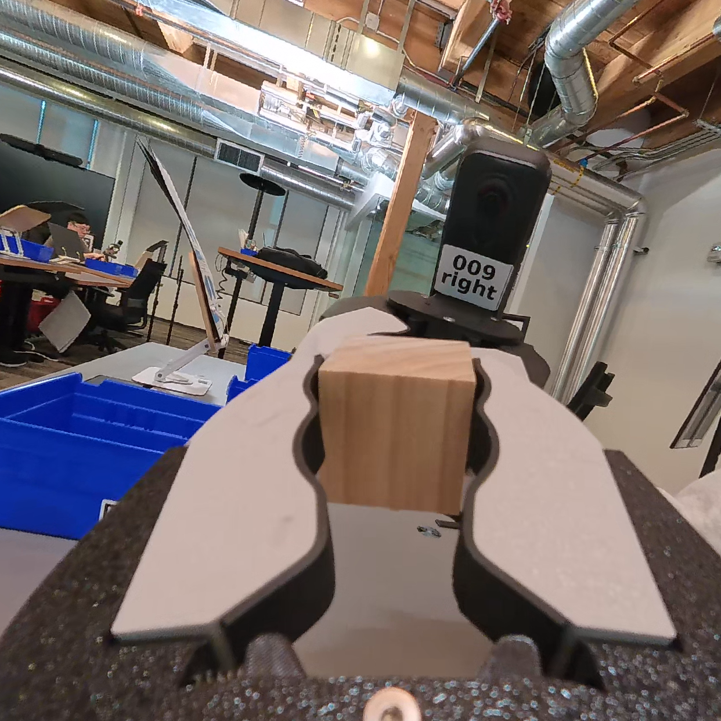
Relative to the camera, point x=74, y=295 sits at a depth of 391 centimetres.
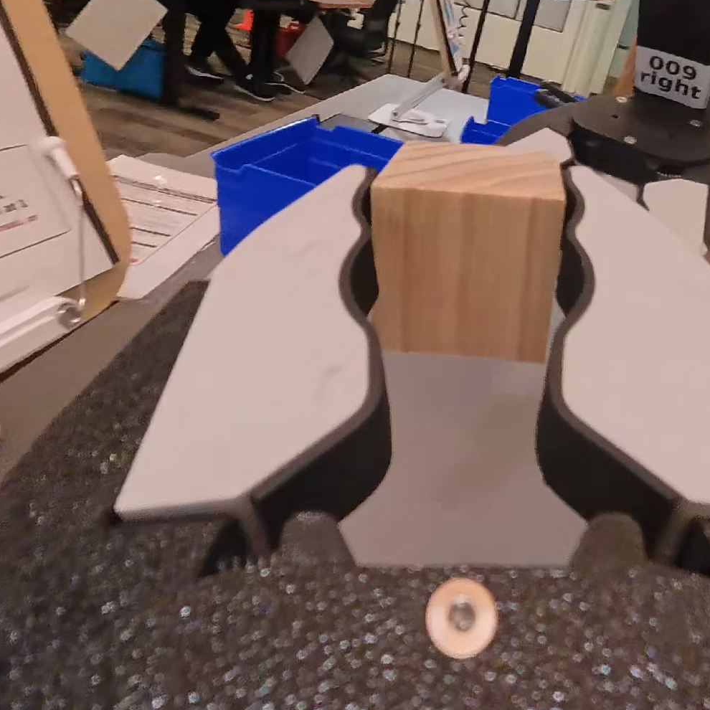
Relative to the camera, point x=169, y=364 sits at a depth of 9 centimetres.
